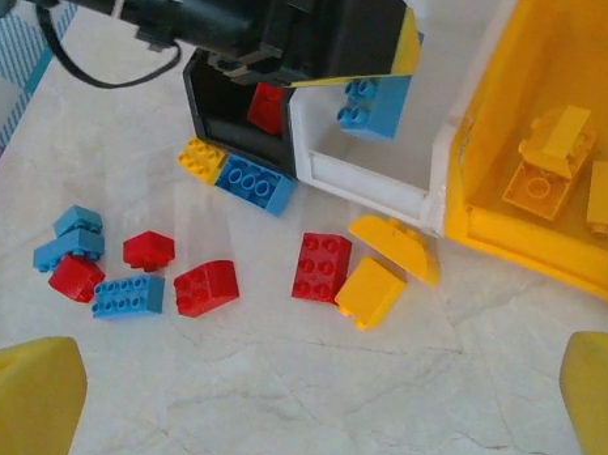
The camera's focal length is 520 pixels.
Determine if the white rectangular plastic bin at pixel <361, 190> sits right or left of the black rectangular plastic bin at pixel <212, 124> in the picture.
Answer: right
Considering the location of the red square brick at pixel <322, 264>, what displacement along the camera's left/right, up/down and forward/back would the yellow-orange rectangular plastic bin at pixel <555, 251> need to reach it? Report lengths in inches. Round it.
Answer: 5 inches to the left, 1 inch down and 4 inches forward
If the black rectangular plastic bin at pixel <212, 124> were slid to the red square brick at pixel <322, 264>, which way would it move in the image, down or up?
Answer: down
